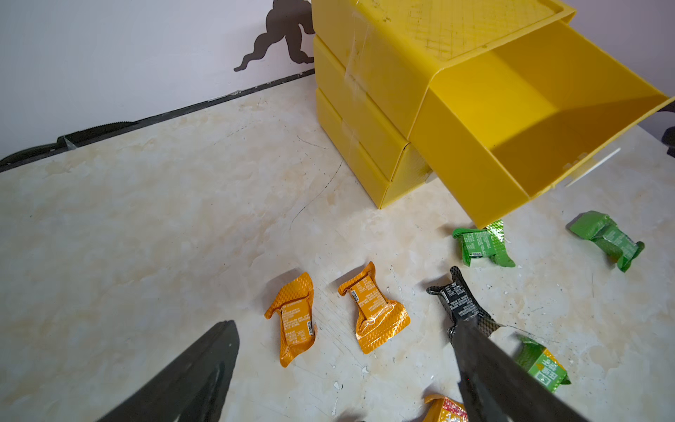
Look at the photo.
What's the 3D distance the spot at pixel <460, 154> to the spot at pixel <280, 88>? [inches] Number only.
16.2
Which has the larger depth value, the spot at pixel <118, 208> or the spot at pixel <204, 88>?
spot at pixel <204, 88>
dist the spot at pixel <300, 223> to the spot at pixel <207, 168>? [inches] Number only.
7.2
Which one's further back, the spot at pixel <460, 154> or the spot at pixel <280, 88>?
spot at pixel <280, 88>
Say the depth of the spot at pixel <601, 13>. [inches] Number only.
20.9
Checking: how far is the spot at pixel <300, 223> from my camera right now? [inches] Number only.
14.0
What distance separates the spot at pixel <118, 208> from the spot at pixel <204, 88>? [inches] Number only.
10.0
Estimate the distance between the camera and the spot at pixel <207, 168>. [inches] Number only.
15.4
